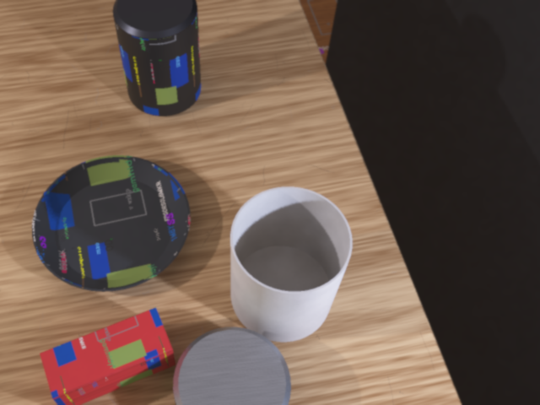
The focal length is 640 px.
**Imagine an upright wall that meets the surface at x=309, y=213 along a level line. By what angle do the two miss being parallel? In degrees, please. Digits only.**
1

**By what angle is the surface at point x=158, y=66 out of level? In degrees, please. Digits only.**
90

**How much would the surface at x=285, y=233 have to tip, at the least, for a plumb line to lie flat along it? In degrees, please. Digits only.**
1

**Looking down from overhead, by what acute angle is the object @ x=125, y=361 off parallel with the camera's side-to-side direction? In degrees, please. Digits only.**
26

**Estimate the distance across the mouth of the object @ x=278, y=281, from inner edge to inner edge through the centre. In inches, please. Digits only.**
3

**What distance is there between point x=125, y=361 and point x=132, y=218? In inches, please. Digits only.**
6

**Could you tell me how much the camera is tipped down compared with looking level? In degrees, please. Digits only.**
58

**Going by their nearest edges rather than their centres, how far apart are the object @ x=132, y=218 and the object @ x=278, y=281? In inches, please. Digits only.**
2

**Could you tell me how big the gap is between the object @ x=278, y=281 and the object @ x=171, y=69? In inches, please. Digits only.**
7

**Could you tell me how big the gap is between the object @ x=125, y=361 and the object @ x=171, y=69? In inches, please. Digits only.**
8

